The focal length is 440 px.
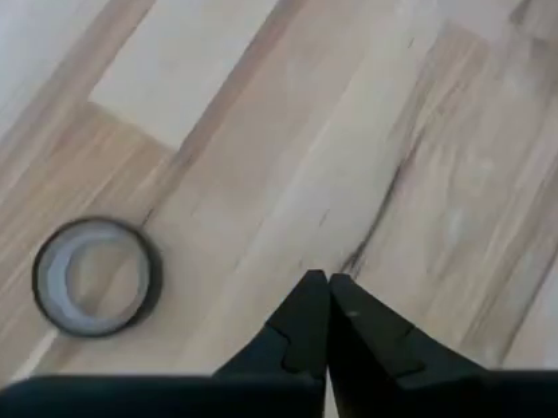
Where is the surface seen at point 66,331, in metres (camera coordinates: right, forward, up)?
(-0.076, 0.155, -0.044)

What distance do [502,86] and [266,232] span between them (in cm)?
11.6

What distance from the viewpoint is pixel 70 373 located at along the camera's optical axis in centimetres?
16.4

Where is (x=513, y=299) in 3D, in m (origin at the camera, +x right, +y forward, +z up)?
(0.091, 0.164, -0.035)

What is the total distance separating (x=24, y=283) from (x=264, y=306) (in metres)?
0.091

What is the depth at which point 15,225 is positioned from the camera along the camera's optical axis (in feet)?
0.556

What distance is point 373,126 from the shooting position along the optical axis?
17.7 centimetres

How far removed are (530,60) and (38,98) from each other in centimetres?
20.5

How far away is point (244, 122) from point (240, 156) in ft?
0.046

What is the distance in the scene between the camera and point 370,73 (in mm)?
181

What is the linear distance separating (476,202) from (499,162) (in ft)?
0.065

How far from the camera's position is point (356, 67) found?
0.594 feet

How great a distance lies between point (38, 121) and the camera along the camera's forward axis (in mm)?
177

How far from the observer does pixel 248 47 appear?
0.183 meters

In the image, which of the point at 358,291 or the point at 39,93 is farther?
the point at 39,93

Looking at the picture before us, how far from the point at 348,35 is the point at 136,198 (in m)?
0.110

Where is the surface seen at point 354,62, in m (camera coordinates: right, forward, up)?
(0.032, 0.181, 0.061)

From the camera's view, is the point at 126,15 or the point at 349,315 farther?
the point at 126,15

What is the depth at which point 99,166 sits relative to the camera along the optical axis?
0.174m

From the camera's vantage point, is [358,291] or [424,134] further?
[424,134]

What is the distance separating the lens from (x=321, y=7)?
0.186 meters
